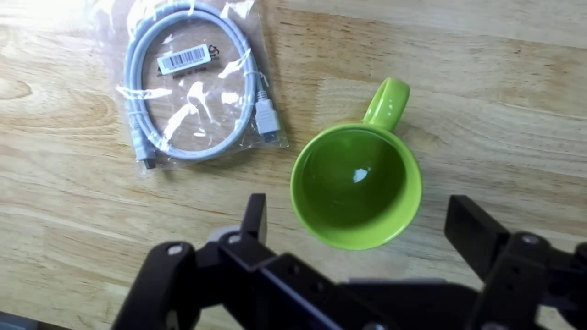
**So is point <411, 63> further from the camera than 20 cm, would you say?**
Yes.

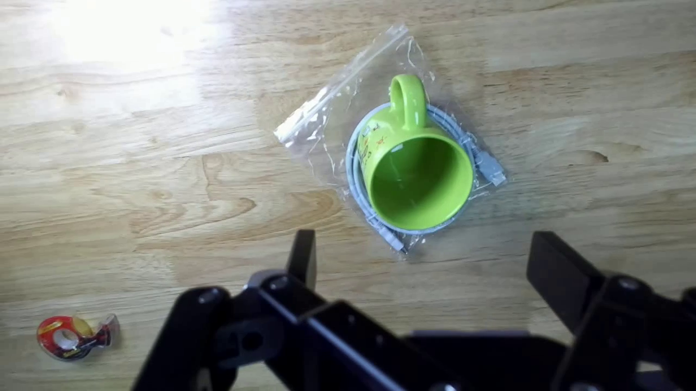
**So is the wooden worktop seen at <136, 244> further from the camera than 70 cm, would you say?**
No.

